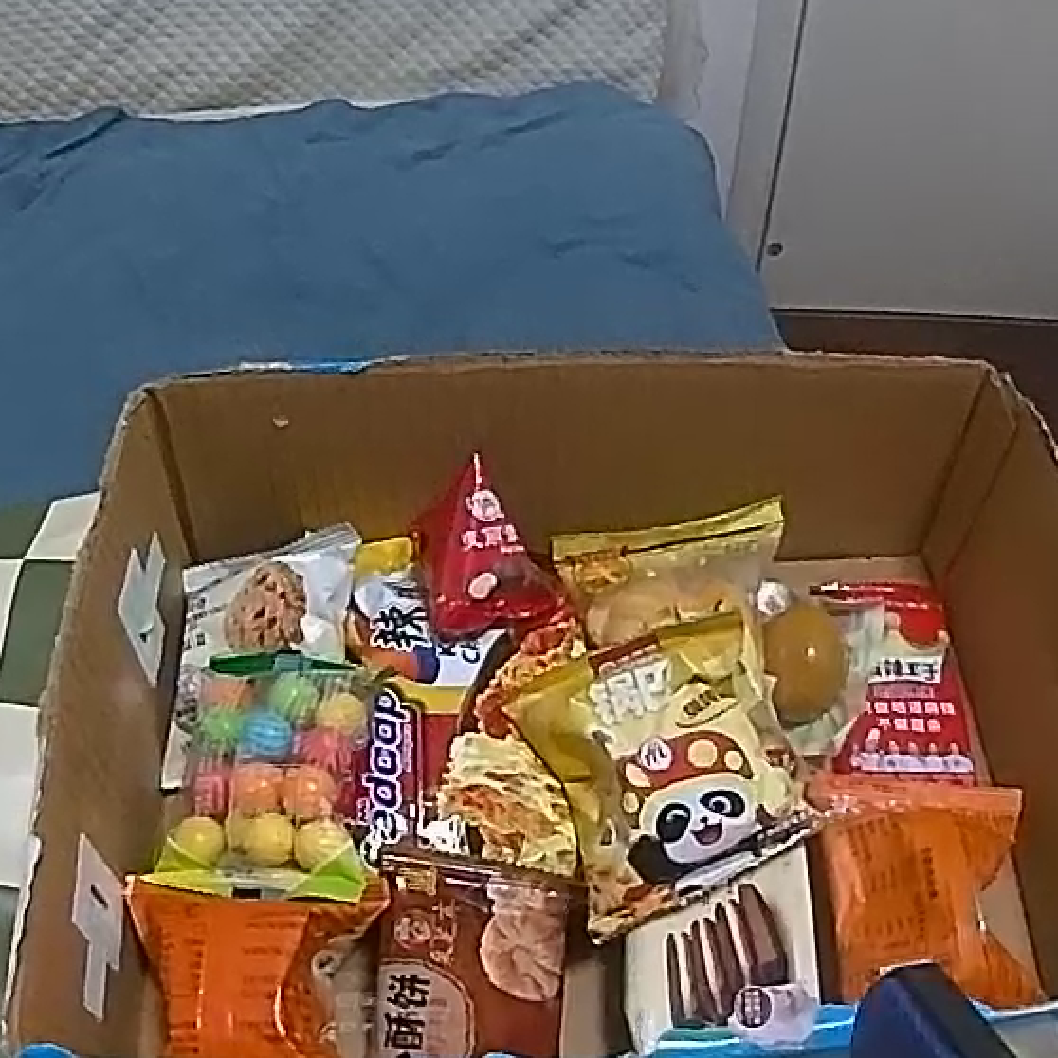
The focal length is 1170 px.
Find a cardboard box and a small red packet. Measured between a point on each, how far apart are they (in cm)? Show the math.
Cardboard box: pixel (928, 469), depth ≈ 42.5 cm
Small red packet: pixel (484, 581), depth ≈ 39.9 cm
Offset in the image plane ≈ 18.9 cm
Depth offset = 42.5 - 39.9 = 2.6 cm
Distance = √(offset in the image plane² + depth offset²) = √(18.9² + 2.6²) = 19.1 cm
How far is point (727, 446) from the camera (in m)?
0.42
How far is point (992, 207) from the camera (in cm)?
174.9
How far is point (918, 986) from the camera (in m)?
0.10
